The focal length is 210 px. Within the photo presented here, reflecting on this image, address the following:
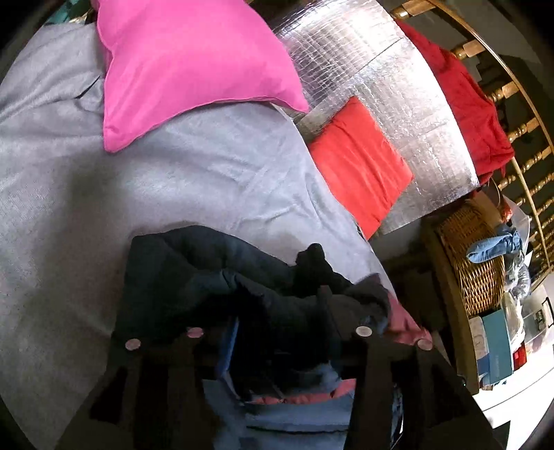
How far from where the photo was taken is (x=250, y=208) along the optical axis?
0.967 ft

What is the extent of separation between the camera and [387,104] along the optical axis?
22.19 inches

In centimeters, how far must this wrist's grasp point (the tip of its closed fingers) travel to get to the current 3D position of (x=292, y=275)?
12.2

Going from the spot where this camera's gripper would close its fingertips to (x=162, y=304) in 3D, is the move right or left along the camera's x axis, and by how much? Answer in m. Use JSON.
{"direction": "left", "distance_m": 0.071}

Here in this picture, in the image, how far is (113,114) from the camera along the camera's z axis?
0.408 feet

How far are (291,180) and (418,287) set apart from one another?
3.185ft

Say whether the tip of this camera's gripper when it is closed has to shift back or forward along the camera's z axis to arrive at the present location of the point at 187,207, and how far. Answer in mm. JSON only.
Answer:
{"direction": "forward", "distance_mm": 85}

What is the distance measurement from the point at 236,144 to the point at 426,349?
324 mm

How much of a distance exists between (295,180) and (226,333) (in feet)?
1.12

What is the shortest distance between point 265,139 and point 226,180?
4.30 inches

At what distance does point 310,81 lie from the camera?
1.908 feet

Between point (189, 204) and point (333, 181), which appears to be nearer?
point (189, 204)

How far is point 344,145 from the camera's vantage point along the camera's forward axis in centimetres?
58.7

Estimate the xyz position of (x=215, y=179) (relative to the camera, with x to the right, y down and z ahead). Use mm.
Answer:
(-80, -76, 265)

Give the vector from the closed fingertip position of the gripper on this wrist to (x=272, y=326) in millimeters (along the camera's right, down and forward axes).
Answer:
(-2, 15, -21)

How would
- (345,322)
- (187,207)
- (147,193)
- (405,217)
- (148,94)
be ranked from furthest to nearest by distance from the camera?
(405,217)
(187,207)
(147,193)
(148,94)
(345,322)

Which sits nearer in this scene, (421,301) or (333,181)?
(333,181)

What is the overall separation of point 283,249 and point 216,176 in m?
0.14

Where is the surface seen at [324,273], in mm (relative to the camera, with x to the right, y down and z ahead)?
(60, 45, 255)

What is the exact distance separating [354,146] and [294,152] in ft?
1.07

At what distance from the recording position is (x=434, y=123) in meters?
0.54

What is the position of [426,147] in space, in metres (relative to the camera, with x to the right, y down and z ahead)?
(0.584, -0.348, 0.614)

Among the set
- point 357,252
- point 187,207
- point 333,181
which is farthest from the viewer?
point 333,181

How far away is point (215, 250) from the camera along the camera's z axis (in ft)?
0.61

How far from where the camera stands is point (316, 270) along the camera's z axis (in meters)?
0.26

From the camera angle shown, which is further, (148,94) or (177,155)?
(177,155)

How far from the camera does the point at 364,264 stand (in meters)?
0.50
